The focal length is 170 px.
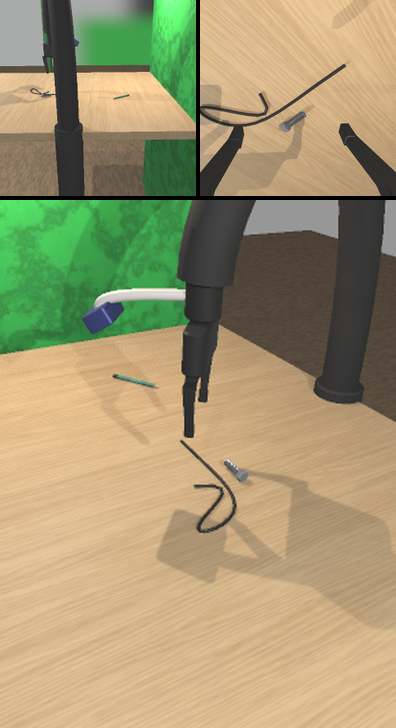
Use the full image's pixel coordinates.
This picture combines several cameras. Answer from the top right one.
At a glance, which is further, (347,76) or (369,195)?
(369,195)

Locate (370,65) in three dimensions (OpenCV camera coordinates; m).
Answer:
(0.097, -0.045, 0.233)

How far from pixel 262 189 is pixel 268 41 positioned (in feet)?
1.107

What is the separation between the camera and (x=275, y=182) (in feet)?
1.220

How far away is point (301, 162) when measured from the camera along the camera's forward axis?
33.9 cm

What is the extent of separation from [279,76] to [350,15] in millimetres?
112

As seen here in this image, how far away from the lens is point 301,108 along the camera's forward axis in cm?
26.2

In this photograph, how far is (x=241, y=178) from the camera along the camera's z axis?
0.352 metres

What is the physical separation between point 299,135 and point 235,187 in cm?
21.4

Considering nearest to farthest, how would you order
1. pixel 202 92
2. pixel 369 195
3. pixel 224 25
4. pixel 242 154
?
pixel 224 25, pixel 202 92, pixel 242 154, pixel 369 195

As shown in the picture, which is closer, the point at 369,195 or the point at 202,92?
the point at 202,92

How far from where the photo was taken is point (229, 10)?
6.99 inches

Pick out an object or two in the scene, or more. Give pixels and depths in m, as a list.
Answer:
- bolt (292,122): 0.261 m

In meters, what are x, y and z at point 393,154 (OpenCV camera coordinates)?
(0.191, 0.115, 0.351)

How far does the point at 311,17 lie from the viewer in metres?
0.191

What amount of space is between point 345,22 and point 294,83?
0.098 metres

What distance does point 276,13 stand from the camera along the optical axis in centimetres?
18.5

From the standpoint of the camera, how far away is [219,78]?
220 millimetres
